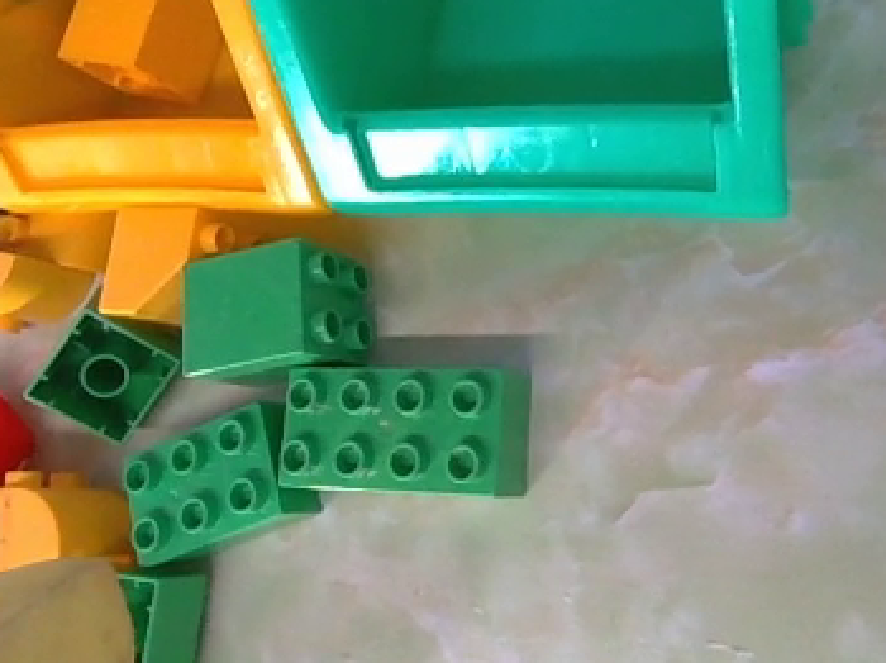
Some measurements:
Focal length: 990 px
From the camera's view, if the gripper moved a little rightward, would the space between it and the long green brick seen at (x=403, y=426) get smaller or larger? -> Larger
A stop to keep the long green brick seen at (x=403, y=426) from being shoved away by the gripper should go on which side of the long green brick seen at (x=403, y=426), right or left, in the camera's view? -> Left
